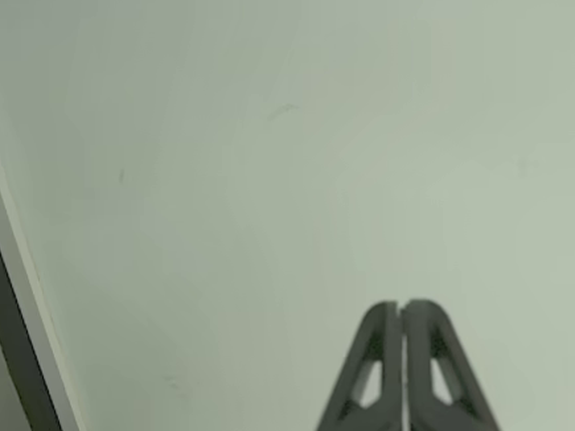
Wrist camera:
What distance is the spot at pixel [231, 113] from the camera at?
a: 271.9 centimetres
b: 550.5 centimetres
c: 134.3 centimetres
d: 66.3 centimetres

d: 66.3 centimetres

What distance is there between the spot at pixel [36, 290] and the spot at pixel [346, 57]?
a: 45.3 centimetres
b: 67.9 centimetres

a: 45.3 centimetres

I'd like the distance from the camera to the spot at pixel [448, 192].
a: 38.6 centimetres
b: 65.5 centimetres

b: 65.5 centimetres

Which sits further from the lens, the spot at pixel [346, 57] or the spot at pixel [3, 263]?
a: the spot at pixel [3, 263]
b: the spot at pixel [346, 57]

a: the spot at pixel [3, 263]

